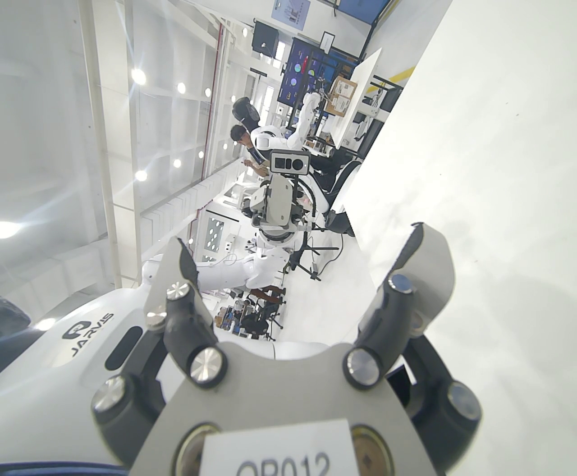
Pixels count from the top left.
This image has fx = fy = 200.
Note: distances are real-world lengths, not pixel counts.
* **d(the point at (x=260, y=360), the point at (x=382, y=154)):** 54 centimeters
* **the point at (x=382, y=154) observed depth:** 51 centimeters
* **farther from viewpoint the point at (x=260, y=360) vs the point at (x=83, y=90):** The point at (x=83, y=90)
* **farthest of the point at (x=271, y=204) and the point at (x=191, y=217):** The point at (x=191, y=217)
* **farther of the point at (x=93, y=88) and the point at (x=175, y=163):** The point at (x=175, y=163)
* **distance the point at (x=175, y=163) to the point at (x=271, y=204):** 483 centimeters
